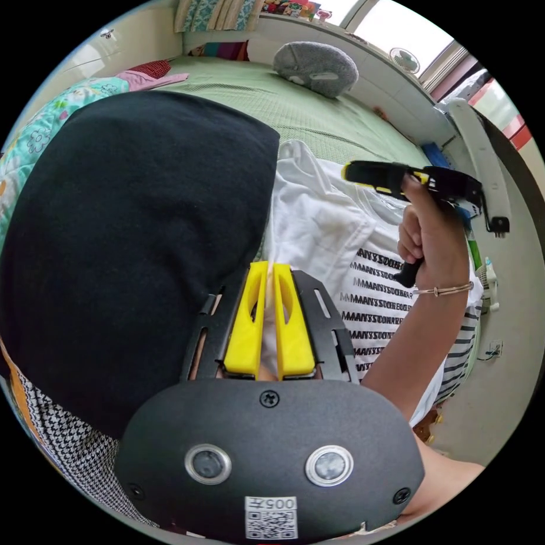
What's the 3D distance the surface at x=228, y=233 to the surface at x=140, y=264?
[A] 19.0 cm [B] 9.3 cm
[B]

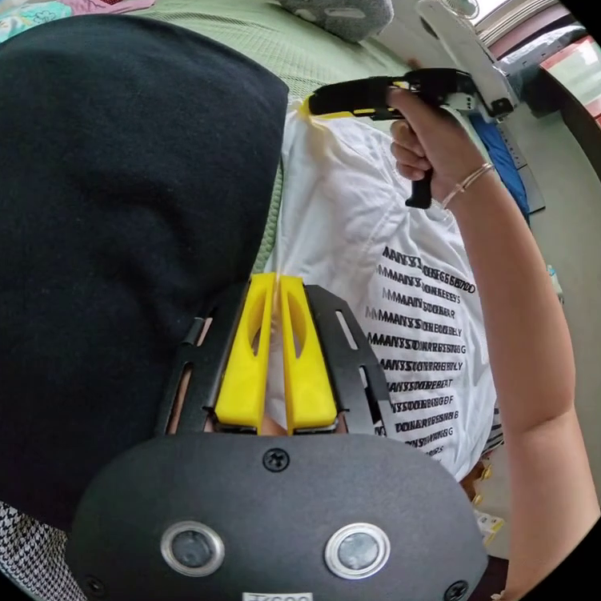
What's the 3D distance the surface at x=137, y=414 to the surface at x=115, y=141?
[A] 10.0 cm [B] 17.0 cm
[B]

